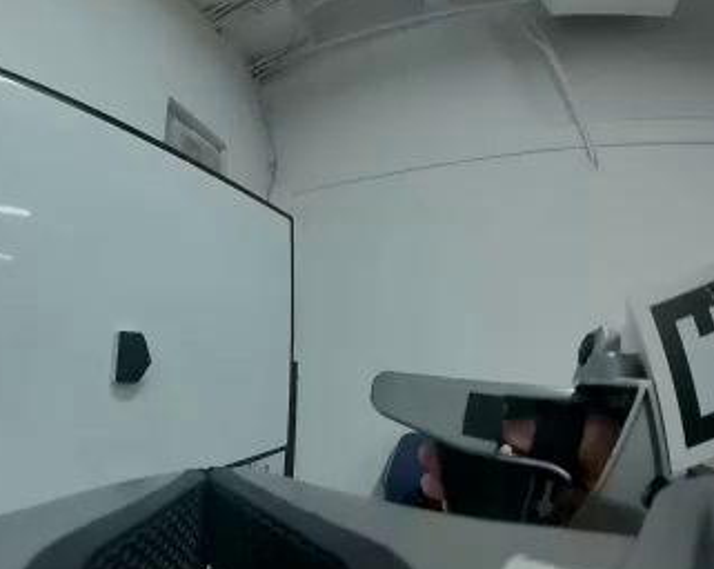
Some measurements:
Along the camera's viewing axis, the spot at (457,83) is 2085 millimetres out.
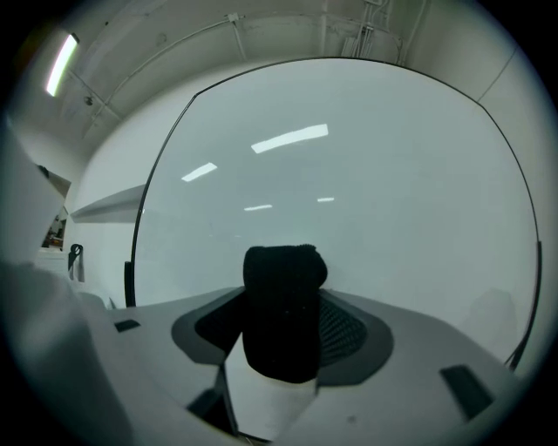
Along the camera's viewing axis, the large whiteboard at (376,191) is 107 millimetres out.
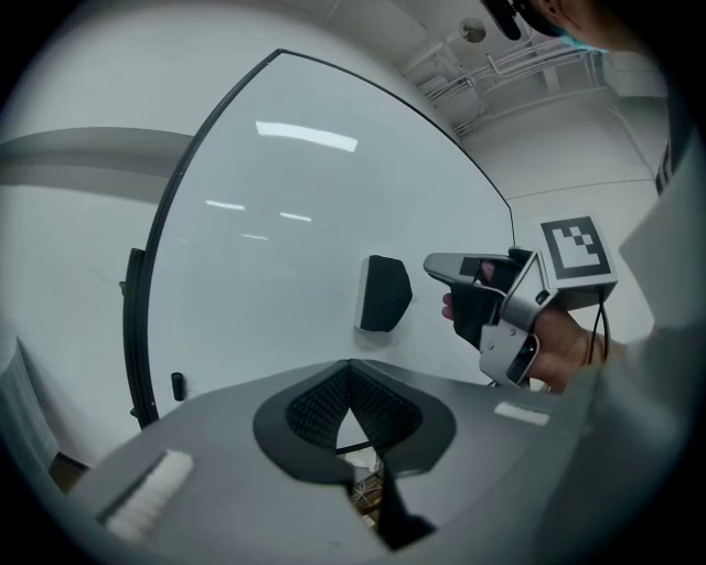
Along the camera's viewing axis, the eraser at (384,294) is 250 millimetres out.
